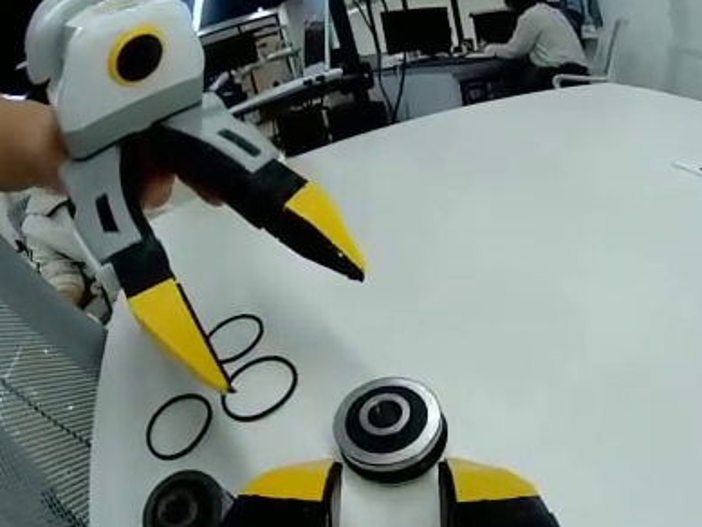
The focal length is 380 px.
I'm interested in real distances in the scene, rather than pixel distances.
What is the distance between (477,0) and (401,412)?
13.332ft

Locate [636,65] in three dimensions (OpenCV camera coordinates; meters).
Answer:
(1.516, -1.115, 1.438)

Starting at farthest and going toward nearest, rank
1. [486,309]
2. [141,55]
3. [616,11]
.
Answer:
[616,11], [486,309], [141,55]

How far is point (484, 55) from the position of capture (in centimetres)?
183.7

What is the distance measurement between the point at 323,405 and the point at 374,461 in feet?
0.17

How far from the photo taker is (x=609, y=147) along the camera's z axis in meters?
0.37

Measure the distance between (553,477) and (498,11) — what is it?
3432 millimetres

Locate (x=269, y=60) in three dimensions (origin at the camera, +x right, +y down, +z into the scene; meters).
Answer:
(-0.843, -2.047, 3.408)

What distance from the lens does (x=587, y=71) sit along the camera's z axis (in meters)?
1.56

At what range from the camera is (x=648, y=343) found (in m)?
0.14

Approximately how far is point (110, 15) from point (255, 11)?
5.17 metres

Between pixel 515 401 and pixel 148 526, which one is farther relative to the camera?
pixel 515 401

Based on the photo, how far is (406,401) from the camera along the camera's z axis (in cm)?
13.6

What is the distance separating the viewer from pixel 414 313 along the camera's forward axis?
0.21 metres

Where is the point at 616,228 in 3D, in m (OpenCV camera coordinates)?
(0.191, -0.028, 0.228)

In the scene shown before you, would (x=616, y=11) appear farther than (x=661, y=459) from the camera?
Yes

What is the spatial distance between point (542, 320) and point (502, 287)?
0.116 feet

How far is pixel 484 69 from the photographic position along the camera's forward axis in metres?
1.82

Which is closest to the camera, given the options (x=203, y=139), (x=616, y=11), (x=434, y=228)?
(x=203, y=139)

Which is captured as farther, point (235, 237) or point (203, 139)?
point (235, 237)

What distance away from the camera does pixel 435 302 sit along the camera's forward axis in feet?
0.69

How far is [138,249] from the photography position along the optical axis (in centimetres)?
13.6

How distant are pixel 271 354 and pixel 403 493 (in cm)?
11.4
